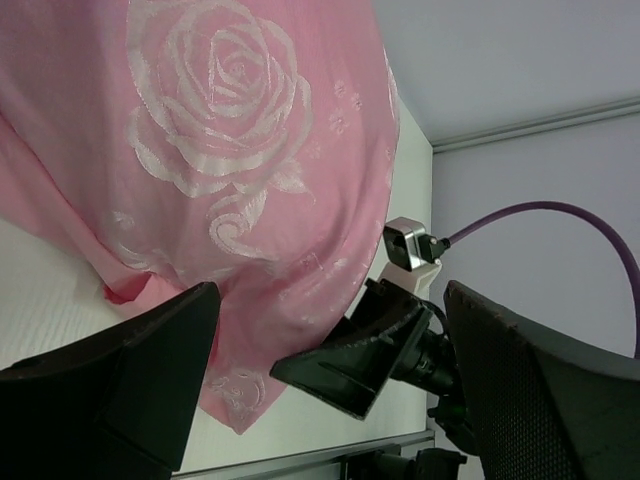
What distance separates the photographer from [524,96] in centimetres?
86.6

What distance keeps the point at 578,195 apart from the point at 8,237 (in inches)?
39.10

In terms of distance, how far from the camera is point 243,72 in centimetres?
20.0

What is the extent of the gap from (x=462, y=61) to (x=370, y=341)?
72.0cm

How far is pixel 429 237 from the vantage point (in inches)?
13.46

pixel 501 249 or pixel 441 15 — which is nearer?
pixel 441 15

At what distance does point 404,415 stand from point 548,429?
30.18 inches

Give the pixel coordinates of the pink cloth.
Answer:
(220, 150)

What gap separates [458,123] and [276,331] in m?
0.893

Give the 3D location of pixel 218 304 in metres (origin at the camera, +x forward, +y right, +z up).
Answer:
(0.155, -0.042, -0.025)

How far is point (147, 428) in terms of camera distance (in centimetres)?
9.4

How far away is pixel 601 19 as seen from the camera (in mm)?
669

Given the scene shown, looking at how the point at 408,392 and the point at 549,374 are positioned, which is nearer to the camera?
the point at 549,374

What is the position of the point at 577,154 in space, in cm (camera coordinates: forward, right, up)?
(89.4, 58.4, 19.9)

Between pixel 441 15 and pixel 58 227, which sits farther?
pixel 441 15

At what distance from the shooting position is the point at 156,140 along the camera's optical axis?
19.3 cm

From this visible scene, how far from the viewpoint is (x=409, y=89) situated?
0.889 metres

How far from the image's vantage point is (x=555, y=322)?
0.815 metres
